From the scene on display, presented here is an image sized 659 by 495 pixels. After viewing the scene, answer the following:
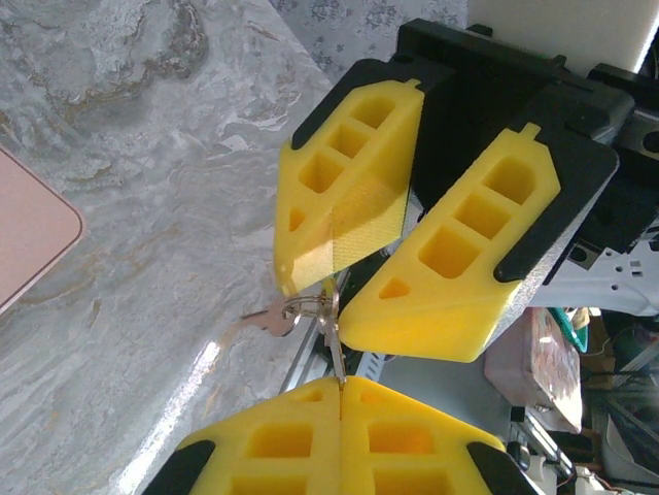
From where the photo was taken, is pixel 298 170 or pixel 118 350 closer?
pixel 298 170

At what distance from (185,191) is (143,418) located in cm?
21.3

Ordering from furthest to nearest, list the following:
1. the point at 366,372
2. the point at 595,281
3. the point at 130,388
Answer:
the point at 366,372 > the point at 595,281 > the point at 130,388

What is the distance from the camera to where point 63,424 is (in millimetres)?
295

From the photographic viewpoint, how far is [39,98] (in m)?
0.33

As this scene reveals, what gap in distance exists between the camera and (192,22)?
1.510 ft

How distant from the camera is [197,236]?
406 millimetres

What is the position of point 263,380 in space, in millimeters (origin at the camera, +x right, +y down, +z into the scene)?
(-75, 138, 421)

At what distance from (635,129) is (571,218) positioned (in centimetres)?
4.6

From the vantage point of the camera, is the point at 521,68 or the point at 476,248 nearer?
the point at 476,248

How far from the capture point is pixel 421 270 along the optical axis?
89 mm

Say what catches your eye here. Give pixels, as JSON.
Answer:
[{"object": "key", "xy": [336, 356]}]

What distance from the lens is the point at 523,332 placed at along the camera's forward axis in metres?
0.76

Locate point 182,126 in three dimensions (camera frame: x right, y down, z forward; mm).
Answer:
(-159, -128, 422)

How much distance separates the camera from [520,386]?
29.45 inches

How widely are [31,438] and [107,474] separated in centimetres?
6.1

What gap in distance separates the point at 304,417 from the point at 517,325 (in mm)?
796

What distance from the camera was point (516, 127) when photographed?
9.9 centimetres
